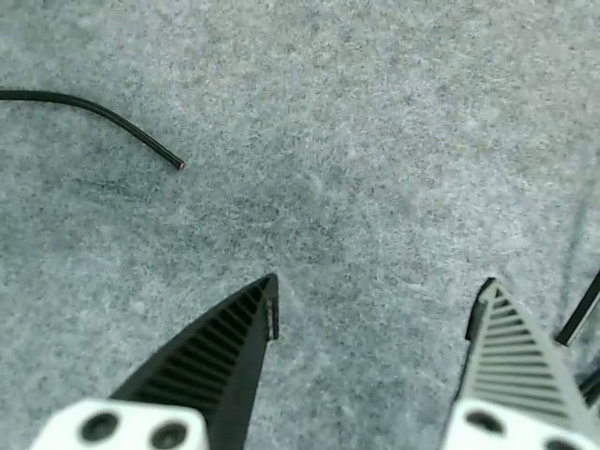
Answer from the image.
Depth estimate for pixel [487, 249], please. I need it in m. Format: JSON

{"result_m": 0.184}

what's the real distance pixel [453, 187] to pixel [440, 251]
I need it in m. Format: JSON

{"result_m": 0.029}

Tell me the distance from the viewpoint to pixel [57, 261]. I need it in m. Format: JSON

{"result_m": 0.175}

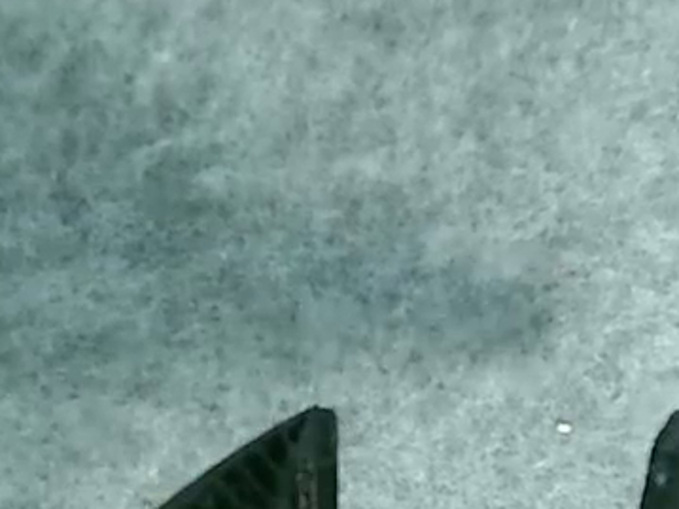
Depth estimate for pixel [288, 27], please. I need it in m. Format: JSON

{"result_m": 0.132}

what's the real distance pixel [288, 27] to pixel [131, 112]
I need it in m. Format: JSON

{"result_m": 0.028}

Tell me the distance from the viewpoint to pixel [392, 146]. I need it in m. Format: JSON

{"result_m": 0.135}

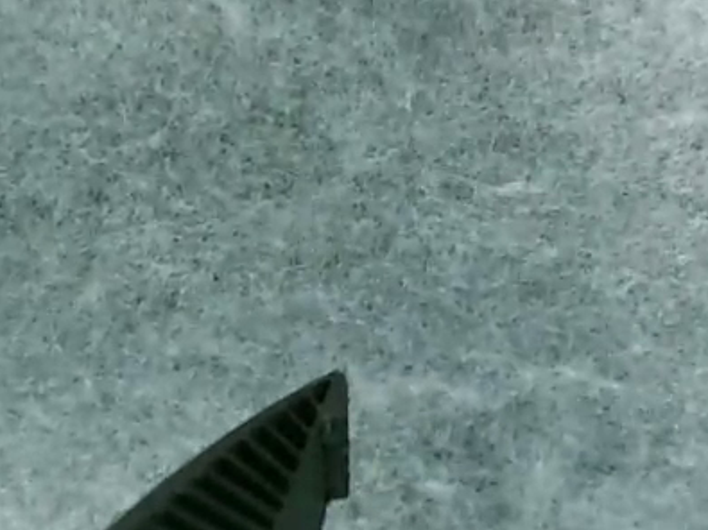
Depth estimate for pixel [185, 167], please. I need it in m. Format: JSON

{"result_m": 0.155}

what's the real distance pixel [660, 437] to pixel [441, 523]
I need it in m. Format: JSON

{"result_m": 0.044}

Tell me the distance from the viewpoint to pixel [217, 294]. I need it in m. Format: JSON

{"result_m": 0.154}

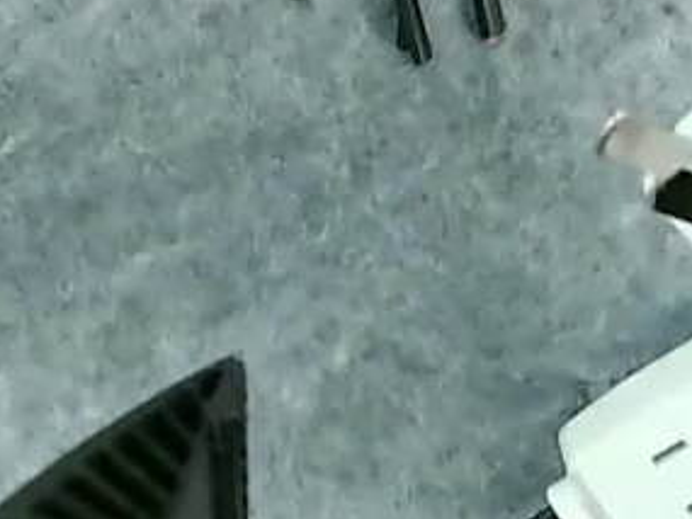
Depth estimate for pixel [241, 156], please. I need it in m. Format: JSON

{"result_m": 0.219}

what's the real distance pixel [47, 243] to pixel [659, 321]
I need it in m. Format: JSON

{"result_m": 0.125}

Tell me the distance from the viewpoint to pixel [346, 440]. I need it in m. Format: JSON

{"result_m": 0.228}

